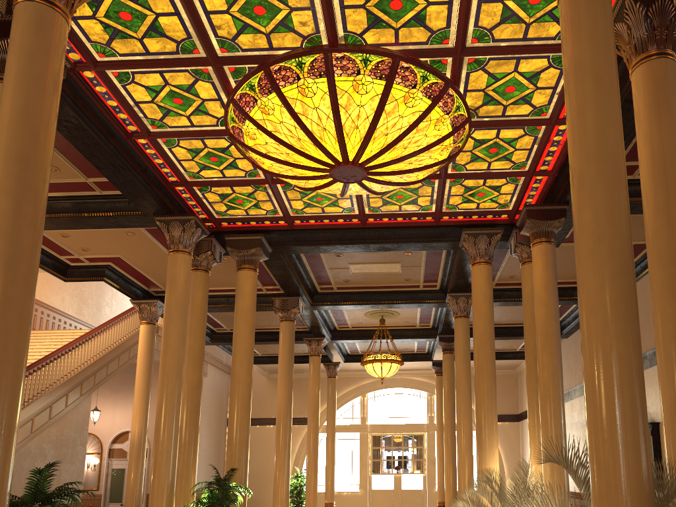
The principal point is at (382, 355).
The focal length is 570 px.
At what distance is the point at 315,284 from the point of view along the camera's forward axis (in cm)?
1311

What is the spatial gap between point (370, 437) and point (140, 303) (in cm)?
1378

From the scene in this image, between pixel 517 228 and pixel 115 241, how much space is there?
23.6 ft

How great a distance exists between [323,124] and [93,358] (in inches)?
428

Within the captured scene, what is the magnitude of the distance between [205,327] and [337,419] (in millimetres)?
15956

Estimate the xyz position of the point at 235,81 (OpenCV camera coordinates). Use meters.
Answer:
(-1.64, -2.97, 6.22)

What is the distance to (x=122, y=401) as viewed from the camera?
1948cm

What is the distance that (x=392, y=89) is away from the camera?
5967 mm

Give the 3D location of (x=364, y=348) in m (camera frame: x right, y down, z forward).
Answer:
(-0.68, -0.24, 20.18)

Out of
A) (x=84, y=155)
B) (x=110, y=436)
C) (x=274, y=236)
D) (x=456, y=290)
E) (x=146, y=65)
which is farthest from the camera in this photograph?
(x=110, y=436)

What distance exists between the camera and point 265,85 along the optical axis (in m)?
6.02

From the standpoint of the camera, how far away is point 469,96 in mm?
6504

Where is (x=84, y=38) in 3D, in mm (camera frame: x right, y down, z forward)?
(-2943, -3082, 5578)

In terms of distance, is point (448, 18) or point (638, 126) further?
point (448, 18)

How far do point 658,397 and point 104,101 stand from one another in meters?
10.5

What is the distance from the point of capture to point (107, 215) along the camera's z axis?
8852mm

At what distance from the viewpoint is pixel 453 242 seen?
32.7 ft

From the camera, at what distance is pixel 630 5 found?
471 centimetres

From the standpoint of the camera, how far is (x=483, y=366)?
29.9 feet

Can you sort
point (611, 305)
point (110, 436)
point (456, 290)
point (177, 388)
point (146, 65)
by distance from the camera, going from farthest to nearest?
point (110, 436) → point (456, 290) → point (177, 388) → point (146, 65) → point (611, 305)

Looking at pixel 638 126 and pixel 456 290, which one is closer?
pixel 638 126

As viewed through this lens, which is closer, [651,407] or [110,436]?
[651,407]

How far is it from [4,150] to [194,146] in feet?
12.7
